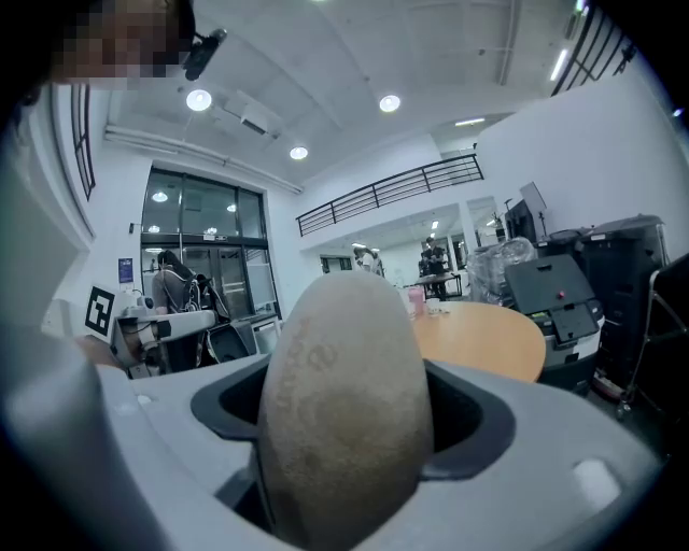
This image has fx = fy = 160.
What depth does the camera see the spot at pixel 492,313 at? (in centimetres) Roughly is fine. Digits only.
64
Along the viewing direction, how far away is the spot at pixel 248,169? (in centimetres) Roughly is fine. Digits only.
388
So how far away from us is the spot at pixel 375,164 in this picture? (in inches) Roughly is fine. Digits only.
178
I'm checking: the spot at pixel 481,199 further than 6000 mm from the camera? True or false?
false
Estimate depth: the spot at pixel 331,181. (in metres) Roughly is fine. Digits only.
5.24
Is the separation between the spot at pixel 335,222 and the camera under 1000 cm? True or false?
true
